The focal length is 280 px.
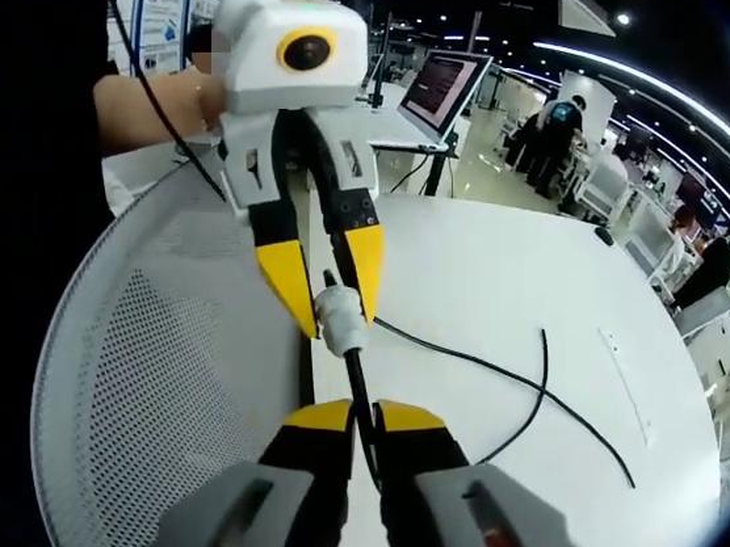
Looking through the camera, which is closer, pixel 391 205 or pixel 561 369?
pixel 561 369

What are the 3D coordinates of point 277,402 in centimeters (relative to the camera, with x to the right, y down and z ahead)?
(-9.5, 13.9, 26.9)

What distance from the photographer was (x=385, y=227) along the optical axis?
553 millimetres

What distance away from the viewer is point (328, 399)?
29.4cm

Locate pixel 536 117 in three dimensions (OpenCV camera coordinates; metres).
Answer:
(2.508, -2.330, 3.050)

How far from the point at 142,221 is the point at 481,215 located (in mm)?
701

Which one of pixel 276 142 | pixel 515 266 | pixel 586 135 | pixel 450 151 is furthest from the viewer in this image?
pixel 586 135

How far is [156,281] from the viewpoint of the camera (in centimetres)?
16.8

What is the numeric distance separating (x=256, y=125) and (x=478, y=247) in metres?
0.526

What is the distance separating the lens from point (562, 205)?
9.253 ft

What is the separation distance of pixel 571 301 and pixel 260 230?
62.5cm

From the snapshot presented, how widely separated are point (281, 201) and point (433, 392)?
0.291 meters

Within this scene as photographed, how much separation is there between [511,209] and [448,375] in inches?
24.43

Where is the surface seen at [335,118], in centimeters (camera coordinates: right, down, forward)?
(-1.8, -9.3, 14.7)

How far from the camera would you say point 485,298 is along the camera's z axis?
0.450m

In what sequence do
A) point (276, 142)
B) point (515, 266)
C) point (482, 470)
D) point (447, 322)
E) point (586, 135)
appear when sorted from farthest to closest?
point (586, 135)
point (515, 266)
point (447, 322)
point (276, 142)
point (482, 470)

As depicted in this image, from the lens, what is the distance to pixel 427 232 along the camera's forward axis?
0.564 m

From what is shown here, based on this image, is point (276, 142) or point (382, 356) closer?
point (276, 142)

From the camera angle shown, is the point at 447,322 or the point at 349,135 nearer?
the point at 349,135

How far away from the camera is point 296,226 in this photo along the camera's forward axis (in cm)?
12.9

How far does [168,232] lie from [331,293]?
165 millimetres

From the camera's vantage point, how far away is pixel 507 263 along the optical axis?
1.761 feet

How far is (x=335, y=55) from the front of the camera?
0.355ft
